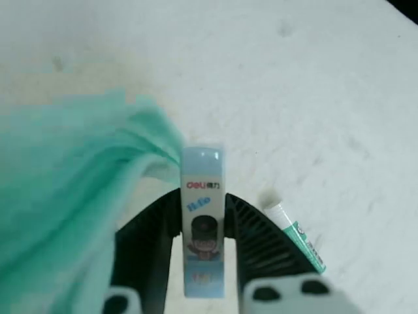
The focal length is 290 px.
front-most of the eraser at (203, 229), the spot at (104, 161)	the eraser at (203, 229)
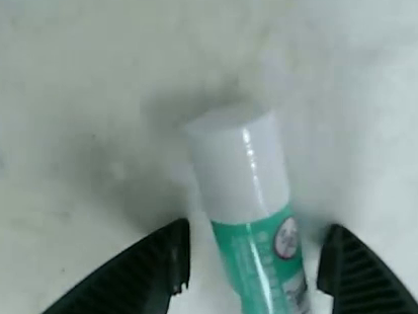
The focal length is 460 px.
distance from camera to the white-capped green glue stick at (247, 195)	4.1 inches
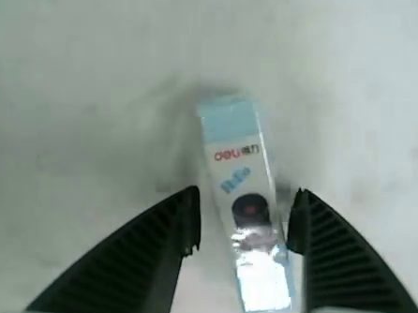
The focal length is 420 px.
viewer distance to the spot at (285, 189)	5.6 inches
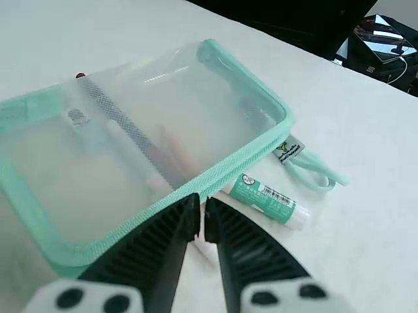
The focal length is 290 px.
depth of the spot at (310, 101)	14.0 inches
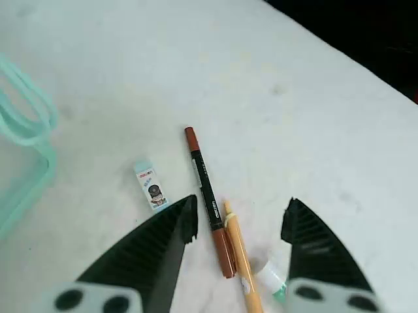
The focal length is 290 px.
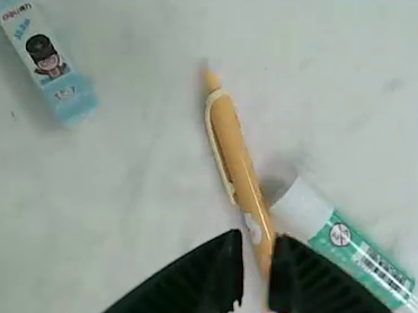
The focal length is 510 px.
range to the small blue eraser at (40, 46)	8.3 inches
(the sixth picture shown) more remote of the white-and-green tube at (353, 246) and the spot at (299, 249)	the white-and-green tube at (353, 246)
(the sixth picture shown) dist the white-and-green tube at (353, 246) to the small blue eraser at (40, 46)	5.9 inches
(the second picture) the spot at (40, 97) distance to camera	4.6 inches
